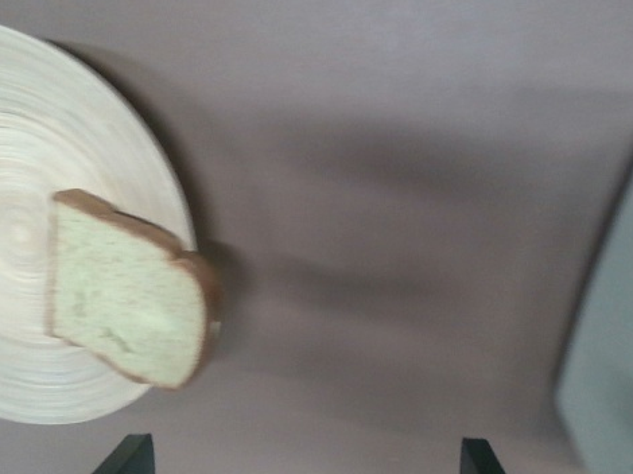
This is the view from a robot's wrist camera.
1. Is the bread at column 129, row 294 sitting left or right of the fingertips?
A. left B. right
A.
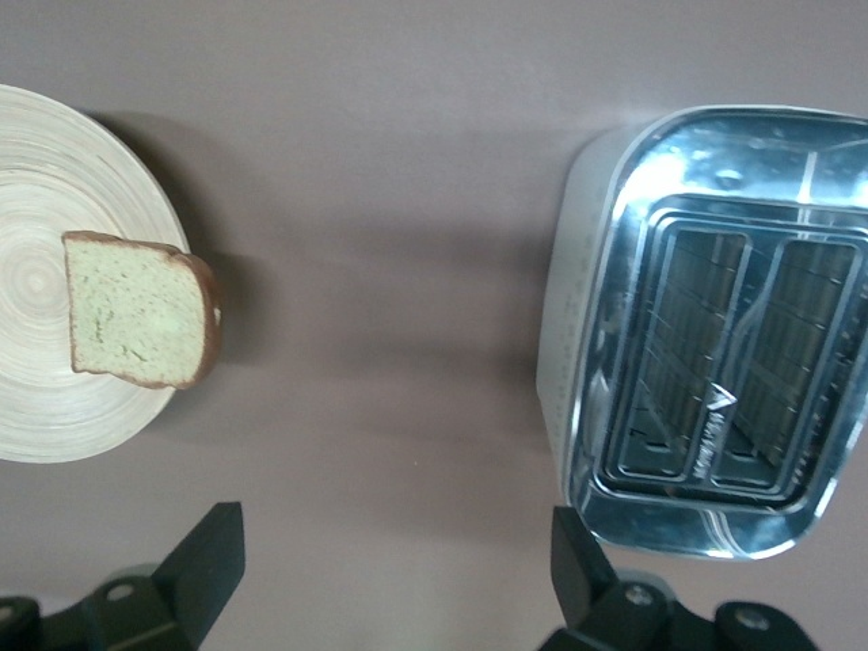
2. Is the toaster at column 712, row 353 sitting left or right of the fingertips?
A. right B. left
A.
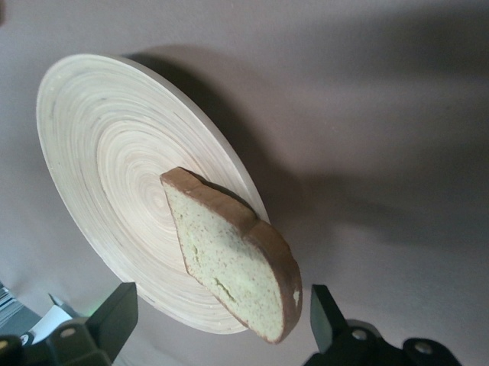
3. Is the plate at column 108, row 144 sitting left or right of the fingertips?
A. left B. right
A.
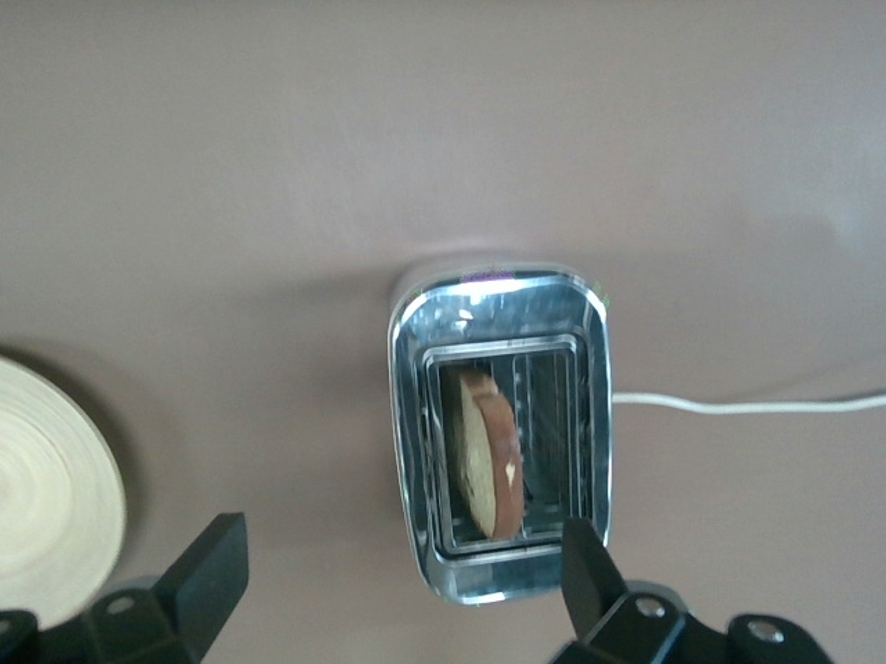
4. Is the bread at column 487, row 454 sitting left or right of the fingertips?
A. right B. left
A.
